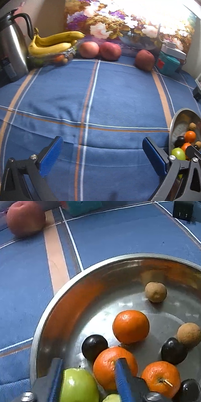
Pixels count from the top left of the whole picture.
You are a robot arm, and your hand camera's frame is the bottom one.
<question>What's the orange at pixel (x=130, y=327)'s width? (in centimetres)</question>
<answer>Approx. 3.5 cm.</answer>
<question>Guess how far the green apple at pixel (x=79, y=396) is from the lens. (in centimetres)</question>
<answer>Approx. 13.4 cm.</answer>
